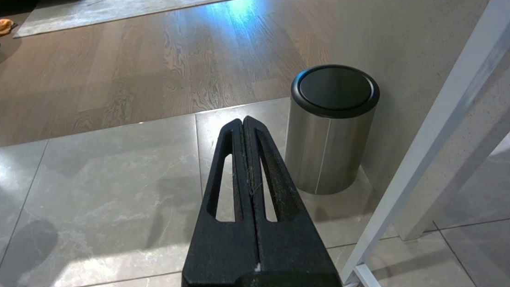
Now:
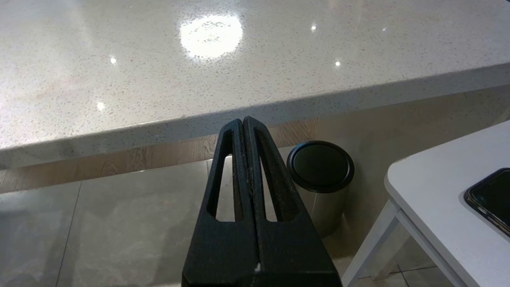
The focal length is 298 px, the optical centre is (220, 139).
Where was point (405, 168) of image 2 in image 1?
out of view
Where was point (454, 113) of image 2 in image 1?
out of view
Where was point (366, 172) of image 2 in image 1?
[395, 94]
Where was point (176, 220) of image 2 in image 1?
[156, 177]
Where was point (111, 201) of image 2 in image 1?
[81, 159]
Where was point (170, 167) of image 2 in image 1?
[152, 122]
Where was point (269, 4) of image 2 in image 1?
out of view
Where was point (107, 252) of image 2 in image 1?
[71, 214]
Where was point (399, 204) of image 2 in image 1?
out of view
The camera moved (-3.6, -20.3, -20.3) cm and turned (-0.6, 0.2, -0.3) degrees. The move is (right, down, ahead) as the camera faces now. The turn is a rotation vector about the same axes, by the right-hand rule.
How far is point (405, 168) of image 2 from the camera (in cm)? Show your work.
Match in image 1: out of view, so can't triangulate
Depth ≈ 40.5 cm
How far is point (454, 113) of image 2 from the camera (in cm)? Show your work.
Match in image 1: out of view, so can't triangulate
Depth ≈ 53.7 cm
